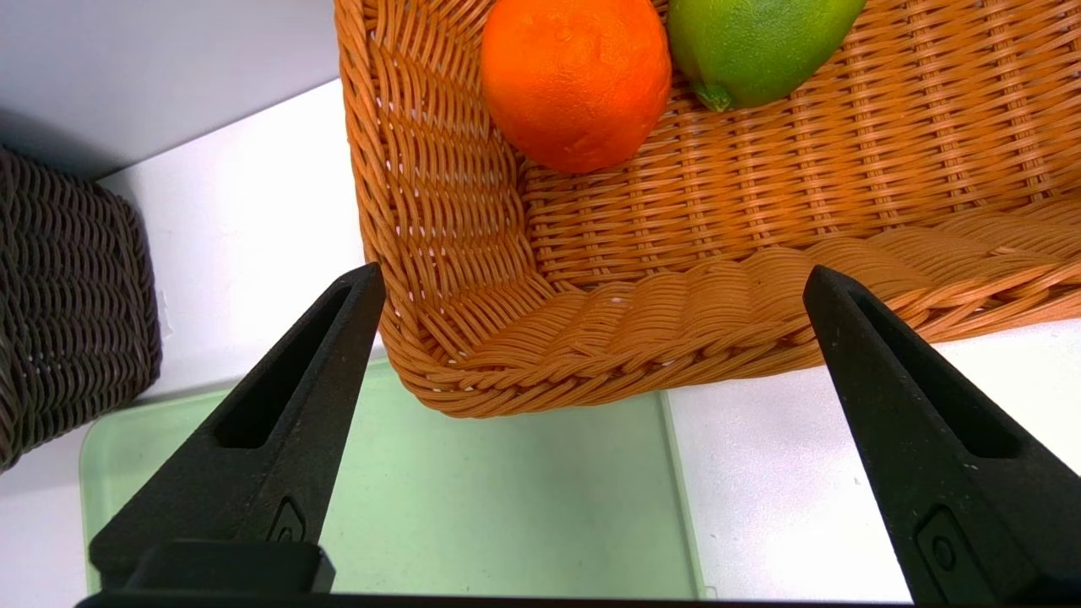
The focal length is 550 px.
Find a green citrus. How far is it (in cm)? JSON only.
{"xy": [760, 46], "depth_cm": 18.2}
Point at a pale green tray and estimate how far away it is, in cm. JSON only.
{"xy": [473, 507], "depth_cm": 27.4}
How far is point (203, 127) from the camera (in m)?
0.340
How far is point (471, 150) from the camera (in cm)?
24.3
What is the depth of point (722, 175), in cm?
23.1
